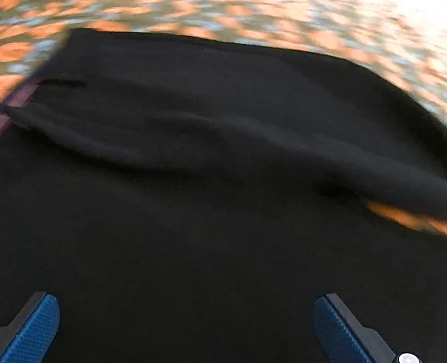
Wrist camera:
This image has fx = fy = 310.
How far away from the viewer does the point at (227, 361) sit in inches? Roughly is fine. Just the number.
5
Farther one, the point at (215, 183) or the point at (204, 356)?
point at (215, 183)
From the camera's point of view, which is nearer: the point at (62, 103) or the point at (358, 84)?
point at (62, 103)
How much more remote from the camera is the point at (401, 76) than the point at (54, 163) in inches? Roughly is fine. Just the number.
8
